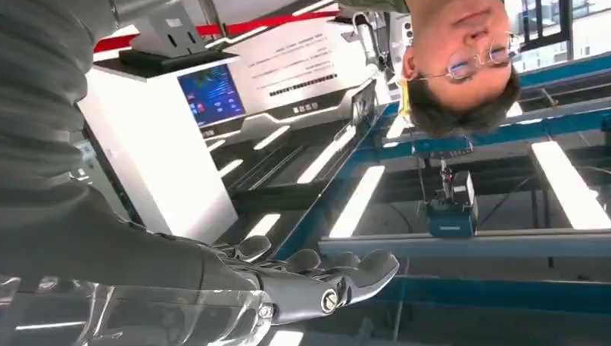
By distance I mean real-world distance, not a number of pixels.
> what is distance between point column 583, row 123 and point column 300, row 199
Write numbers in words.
two hundred eighty-four centimetres
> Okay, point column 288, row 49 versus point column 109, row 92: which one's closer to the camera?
point column 109, row 92
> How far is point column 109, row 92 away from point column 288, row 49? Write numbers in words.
three hundred sixty-six centimetres
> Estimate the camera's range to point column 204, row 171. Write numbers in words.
three hundred seventy-nine centimetres
